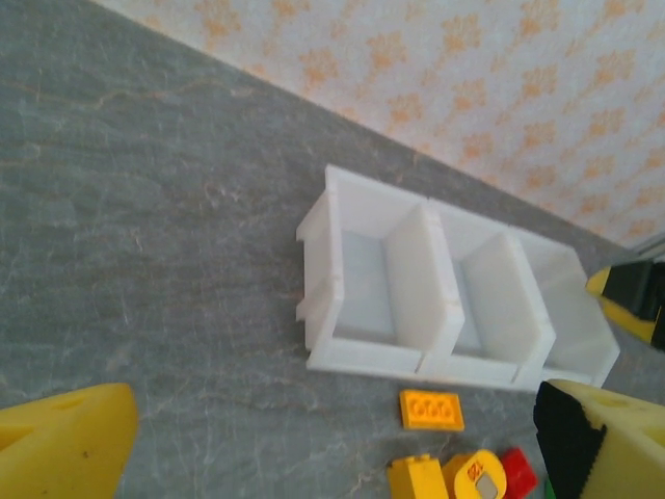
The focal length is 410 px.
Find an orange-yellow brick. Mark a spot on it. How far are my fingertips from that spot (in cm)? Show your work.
Where the fingertips would meet: at (332, 401), depth ≈ 9.4 cm
Orange-yellow brick: at (426, 410), depth ≈ 37.8 cm
Ahead = object depth - fingertip depth = 37.8 - 9.4 = 28.4 cm
Right of the fingertips ≈ 9.1 cm
Down from the fingertips ≈ 11.4 cm
Distance = sqrt(ahead^2 + right^2 + down^2) = sqrt(28.4^2 + 9.1^2 + 11.4^2) = 31.9 cm
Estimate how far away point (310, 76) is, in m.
0.571
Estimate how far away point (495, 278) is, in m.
0.469
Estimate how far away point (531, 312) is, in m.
0.413
